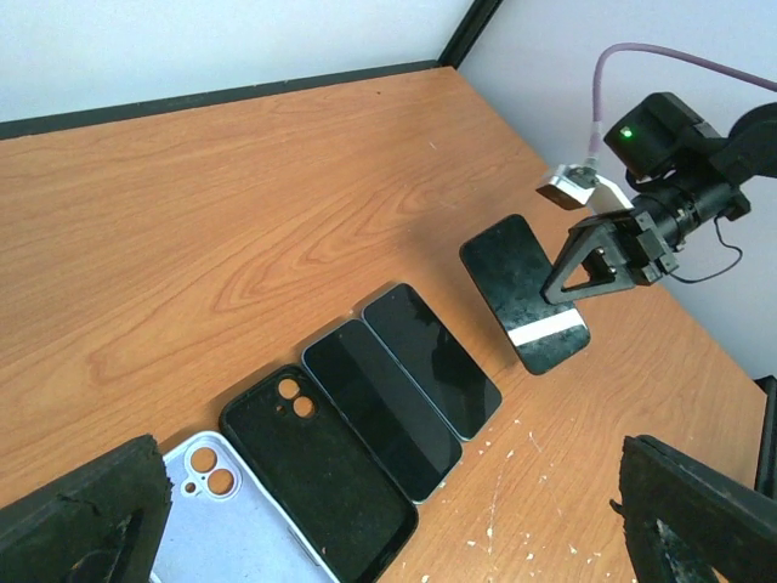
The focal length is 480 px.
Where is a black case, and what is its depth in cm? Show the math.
Location: (317, 468)
Edge pixels: (252, 388), (390, 560)
Span in pixels = sqrt((390 - 252)^2 + (560 - 388)^2) = 221 px
Physical span ≈ 15.1 cm
Distance = focal length * physical span / span in pixels = 480 * 15.1 / 221 = 32.8 cm
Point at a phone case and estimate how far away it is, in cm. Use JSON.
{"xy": [231, 537], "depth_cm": 28.5}
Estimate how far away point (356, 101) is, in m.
0.602
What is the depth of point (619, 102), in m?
0.698
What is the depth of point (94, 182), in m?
0.371
